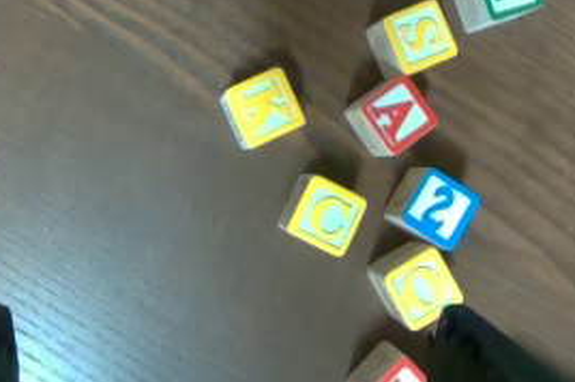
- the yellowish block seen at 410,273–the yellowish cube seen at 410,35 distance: 0.113 meters
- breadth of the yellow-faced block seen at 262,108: 0.033 meters
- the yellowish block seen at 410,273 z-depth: 0.327 meters
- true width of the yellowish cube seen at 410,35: 0.037 meters
